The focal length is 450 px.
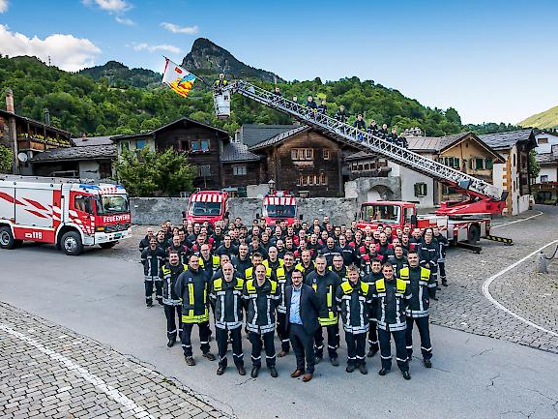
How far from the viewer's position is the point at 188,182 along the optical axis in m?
33.1

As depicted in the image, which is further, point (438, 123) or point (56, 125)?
point (438, 123)

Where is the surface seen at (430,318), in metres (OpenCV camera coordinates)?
(3.54, 2.55, 10.58)

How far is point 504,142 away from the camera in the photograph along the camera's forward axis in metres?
39.7

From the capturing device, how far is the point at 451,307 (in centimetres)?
1148

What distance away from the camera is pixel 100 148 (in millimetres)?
40052

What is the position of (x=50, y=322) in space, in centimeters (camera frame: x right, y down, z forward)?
(-516, 256, 1006)

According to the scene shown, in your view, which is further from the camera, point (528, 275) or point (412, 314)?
point (528, 275)

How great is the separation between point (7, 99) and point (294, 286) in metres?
42.2

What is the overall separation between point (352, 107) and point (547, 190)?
111 feet

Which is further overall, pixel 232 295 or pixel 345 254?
pixel 345 254

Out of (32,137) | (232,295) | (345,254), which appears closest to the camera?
(232,295)

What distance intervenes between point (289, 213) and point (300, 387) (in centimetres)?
1317

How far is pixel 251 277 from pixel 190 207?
1232 centimetres

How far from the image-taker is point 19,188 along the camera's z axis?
1904cm

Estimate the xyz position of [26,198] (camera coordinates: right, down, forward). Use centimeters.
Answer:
(-1077, -45, 1897)

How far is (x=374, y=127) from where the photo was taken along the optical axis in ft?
85.4

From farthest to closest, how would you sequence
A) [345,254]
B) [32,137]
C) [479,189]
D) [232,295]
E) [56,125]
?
[56,125] → [32,137] → [479,189] → [345,254] → [232,295]

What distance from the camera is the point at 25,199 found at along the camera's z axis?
62.3 feet

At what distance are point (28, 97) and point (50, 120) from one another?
587cm

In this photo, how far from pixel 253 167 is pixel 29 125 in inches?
787

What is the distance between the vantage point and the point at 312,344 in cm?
757

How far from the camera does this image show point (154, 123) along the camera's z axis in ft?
218
